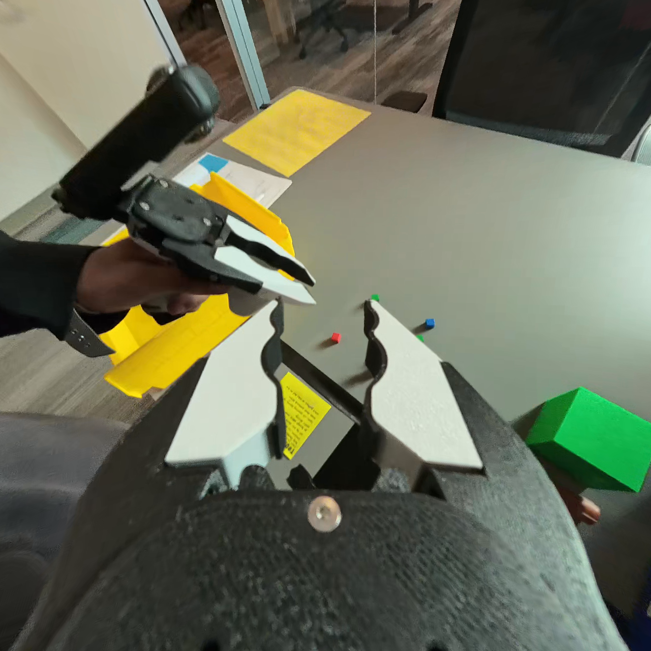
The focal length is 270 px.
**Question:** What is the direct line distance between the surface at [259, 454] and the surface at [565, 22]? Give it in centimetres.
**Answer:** Straight-line distance, the surface at [259, 454] to the surface at [565, 22]: 97.0cm.

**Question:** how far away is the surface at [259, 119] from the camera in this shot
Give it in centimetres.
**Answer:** The camera sees the surface at [259, 119] at a depth of 70.7cm.

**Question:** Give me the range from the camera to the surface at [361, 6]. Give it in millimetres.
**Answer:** In camera coordinates, the surface at [361, 6] has a depth of 2755mm.

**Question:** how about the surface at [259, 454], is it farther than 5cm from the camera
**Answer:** Yes

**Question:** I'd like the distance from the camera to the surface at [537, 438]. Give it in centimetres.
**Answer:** Measured from the camera, the surface at [537, 438] is 27.0cm away.

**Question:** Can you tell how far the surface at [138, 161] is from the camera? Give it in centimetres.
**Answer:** From the lens, the surface at [138, 161] is about 16.0cm away.

